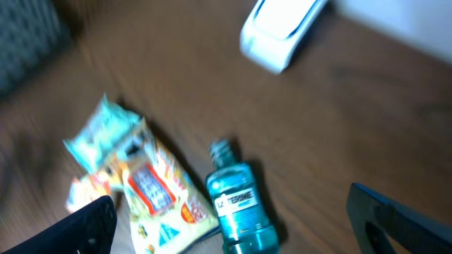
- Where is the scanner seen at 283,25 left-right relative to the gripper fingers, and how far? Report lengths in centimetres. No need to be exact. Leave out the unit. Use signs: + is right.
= +9
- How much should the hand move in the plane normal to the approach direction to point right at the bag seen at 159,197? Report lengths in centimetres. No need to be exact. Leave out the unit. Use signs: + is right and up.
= (-10, -17)
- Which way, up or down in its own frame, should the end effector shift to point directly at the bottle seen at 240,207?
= down
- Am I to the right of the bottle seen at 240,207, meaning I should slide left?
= No
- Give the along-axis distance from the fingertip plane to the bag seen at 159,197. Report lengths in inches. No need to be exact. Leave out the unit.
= 8
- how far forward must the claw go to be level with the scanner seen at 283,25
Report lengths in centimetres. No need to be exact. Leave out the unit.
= 30
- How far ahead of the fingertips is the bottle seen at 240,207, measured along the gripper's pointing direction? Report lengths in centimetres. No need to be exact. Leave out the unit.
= 18
